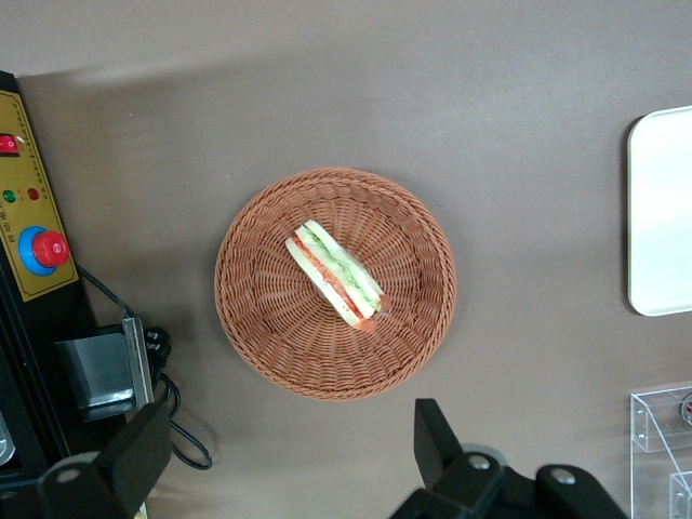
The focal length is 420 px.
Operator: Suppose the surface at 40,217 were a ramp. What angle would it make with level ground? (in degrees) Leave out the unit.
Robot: 85
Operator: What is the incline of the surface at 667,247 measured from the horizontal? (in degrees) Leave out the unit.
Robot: 0
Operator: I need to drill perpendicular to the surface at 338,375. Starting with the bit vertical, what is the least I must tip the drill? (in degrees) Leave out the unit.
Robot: 50
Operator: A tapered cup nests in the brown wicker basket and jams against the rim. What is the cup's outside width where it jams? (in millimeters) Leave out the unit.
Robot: 274
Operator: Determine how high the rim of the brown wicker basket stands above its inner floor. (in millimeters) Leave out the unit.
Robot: 46
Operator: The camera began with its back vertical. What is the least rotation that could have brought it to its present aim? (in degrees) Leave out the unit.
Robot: 78
